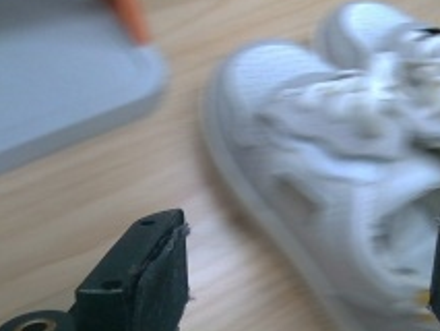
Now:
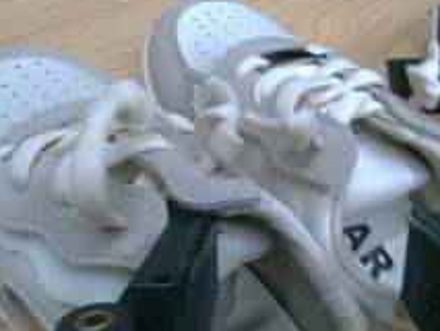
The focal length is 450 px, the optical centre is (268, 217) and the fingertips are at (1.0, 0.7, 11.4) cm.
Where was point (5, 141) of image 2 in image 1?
[281, 88]
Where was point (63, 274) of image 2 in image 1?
[336, 161]
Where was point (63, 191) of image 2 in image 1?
[338, 114]
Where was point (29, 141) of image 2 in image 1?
[306, 86]
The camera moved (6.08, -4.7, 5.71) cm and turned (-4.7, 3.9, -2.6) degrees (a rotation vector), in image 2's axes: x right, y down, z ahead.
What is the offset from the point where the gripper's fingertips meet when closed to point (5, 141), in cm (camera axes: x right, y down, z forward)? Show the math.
In image 1: (281, 88)
Lens distortion: small
With the camera's turn undone = (281, 88) rotated by (4.7, -3.9, 2.6) degrees = (257, 47)
Parallax in x = 257 − 5 = 252 px
Pixels from centre = 257 − 268 = -11 px
Depth = (focal length × move right − pixels from centre × move ahead) ÷ parallax = (450 × 6.08 − (-11) × 5.71) ÷ 252 = (2736 − (-62.81)) ÷ 252 = 2798.81 ÷ 252 = 11.1 cm
Right of the camera = (x − centre x) × depth ÷ focal length = (5 − 268) × 11.1 ÷ 450 = -6.5 cm
Down from the camera = (y − centre y) × depth ÷ focal length = (141 − 217) × 11.1 ÷ 450 = -1.9 cm
From the fingertips = (right, down, depth) − fingertips = (-6.5, -1.9, 11.1) − (1.0, 0.7, 11.4) = (-7.5, -2.6, -0.3) cm
Between the fingers? no
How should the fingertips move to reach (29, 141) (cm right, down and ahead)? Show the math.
In image 1: (306, 86)
Lens distortion: small
With the camera's turn undone = (306, 86) rotated by (4.7, -3.9, 2.6) degrees = (283, 47)
Parallax in x = 283 − 29 = 254 px
Pixels from centre = 283 − 268 = 15 px
Depth = (focal length × move right − pixels from centre × move ahead) ÷ parallax = (450 × 6.08 − 15 × 5.71) ÷ 254 = (2736 − 85.65) ÷ 254 = 2650.35 ÷ 254 = 10.4 cm
Right of the camera = (x − centre x) × depth ÷ focal length = (29 − 268) × 10.4 ÷ 450 = -5.5 cm
Down from the camera = (y − centre y) × depth ÷ focal length = (141 − 217) × 10.4 ÷ 450 = -1.8 cm
From the fingertips = (right, down, depth) − fingertips = (-5.5, -1.8, 10.4) − (1.0, 0.7, 11.4) = (-6.5, -2.5, -1.0) cm
Between the fingers? no
